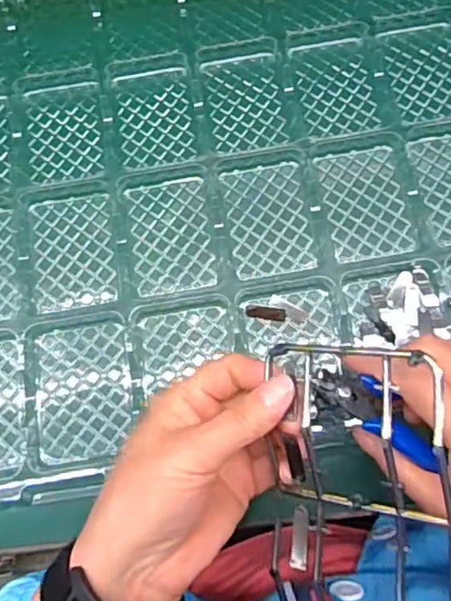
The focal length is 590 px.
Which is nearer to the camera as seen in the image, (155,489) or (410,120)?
(155,489)

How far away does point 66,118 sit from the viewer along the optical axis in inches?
17.43

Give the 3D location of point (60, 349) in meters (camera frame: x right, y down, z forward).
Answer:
(-0.111, 0.028, 0.413)

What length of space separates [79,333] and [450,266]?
0.857 feet

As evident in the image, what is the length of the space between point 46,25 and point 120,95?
9.5 cm

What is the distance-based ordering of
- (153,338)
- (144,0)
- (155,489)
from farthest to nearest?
(144,0) → (153,338) → (155,489)

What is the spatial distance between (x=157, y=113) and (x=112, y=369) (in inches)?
7.57

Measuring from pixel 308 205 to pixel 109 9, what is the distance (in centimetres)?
23.7

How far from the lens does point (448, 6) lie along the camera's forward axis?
0.433 metres

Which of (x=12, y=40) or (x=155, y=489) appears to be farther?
(x=12, y=40)

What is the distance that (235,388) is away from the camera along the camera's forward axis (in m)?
0.331

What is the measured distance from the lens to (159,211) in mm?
427

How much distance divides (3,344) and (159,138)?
0.184m

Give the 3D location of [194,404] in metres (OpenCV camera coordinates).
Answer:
(-0.016, 0.050, 0.328)

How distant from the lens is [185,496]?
28.9cm

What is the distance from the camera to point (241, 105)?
1.441 feet

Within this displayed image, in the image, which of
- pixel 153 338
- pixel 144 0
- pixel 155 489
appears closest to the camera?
pixel 155 489

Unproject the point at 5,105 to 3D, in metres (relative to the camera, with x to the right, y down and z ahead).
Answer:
(-0.173, -0.156, 0.445)

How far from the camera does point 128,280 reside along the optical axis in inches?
16.46

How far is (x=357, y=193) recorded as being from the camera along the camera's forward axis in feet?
1.397

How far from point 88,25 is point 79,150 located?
11.3cm

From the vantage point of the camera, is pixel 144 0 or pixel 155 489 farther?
pixel 144 0

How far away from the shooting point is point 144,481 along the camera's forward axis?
286 millimetres
